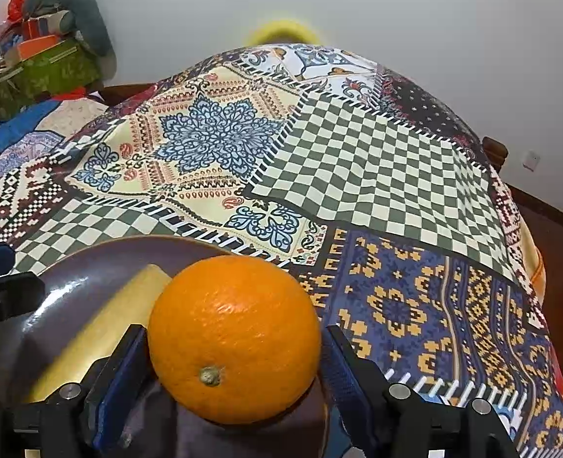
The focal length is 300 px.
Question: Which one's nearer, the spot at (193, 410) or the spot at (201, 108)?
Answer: The spot at (193, 410)

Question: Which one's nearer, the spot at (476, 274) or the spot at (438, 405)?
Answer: The spot at (438, 405)

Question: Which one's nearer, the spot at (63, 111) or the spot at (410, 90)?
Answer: The spot at (410, 90)

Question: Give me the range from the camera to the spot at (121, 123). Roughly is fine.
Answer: 0.27 m

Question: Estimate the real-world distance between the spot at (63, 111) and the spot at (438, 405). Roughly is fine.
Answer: 1.00 m

